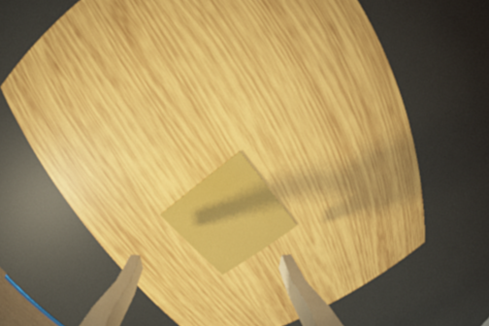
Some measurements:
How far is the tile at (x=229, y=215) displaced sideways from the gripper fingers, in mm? right 15 mm
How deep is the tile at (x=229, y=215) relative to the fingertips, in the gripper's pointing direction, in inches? approximately 1.6 in
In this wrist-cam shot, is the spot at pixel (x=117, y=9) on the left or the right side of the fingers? left
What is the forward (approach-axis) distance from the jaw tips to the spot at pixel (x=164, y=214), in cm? approximately 4.2 cm
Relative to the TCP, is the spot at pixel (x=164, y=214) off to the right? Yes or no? no
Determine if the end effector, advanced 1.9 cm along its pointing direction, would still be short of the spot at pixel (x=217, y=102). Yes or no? yes
